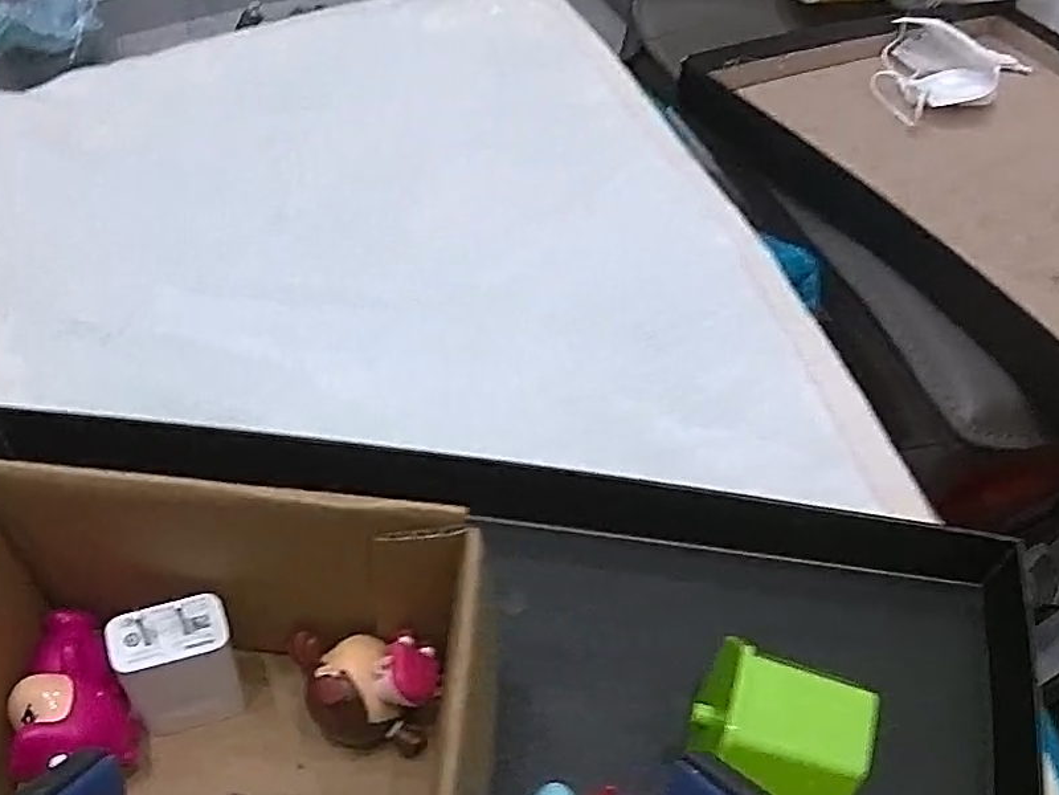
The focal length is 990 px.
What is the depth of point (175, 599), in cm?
29.7
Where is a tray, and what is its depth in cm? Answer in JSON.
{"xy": [1014, 685], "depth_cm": 28.6}
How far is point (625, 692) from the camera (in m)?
0.31
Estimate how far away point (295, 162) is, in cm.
46.6
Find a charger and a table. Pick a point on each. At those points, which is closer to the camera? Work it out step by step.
Charger: at (174, 665), depth ≈ 27.4 cm
Table: at (101, 288), depth ≈ 42.9 cm
Depths: 27.4 < 42.9
Answer: charger
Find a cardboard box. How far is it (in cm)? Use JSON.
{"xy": [220, 500], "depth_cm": 25.5}
